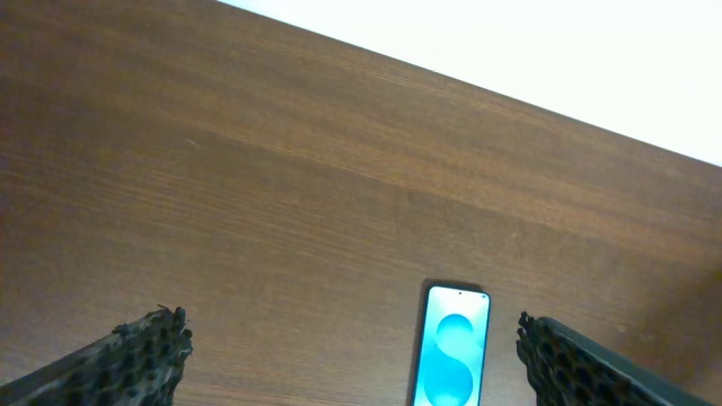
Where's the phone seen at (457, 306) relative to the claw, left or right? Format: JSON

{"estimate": "right"}

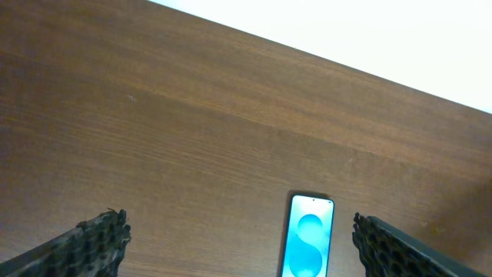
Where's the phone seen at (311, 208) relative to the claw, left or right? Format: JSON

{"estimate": "right"}

